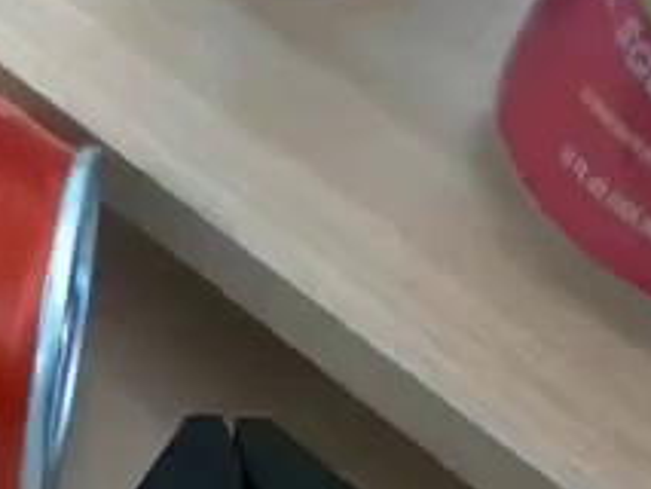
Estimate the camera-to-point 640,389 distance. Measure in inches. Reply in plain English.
Looks like 5.4 inches.
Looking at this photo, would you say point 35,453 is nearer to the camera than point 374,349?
Yes
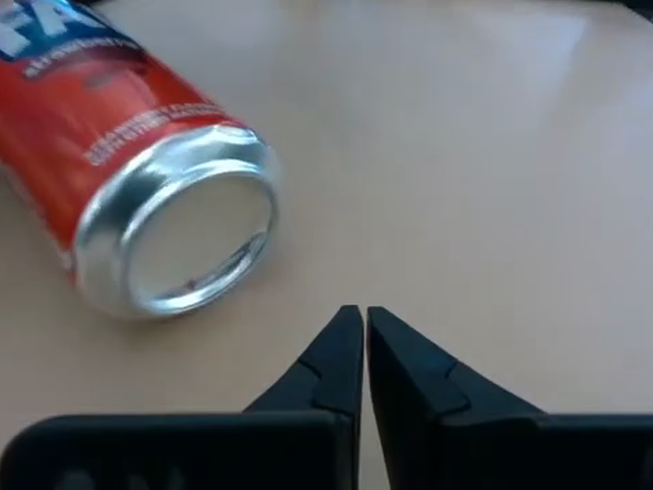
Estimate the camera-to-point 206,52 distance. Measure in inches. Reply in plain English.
Looks like 11.5 inches.
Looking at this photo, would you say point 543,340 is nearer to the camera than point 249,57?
Yes
